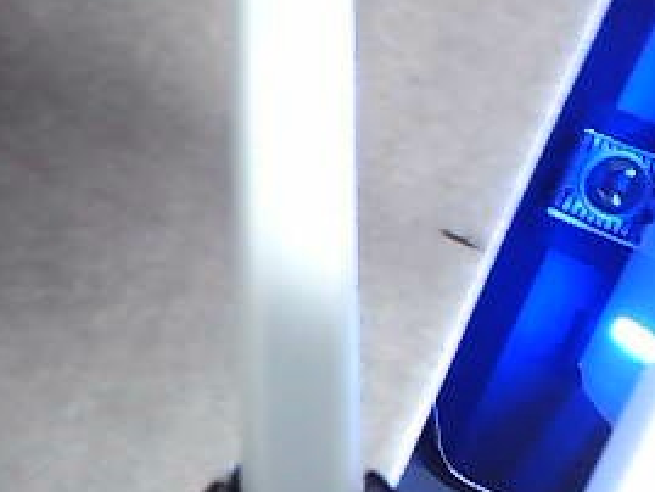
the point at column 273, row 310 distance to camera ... 109 mm
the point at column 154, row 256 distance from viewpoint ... 252 mm
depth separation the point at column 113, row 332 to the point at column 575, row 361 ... 666 mm
